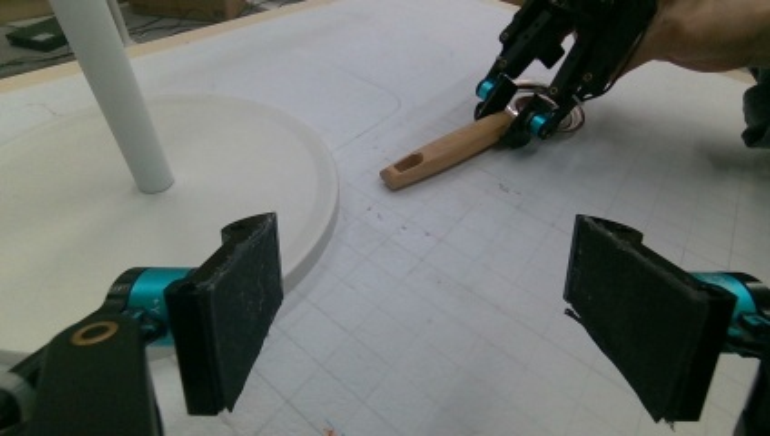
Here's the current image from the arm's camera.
From the lens, the wooden handle is about 0.272 m away.
Side to side, the width of the wooden handle is about 0.021 m.
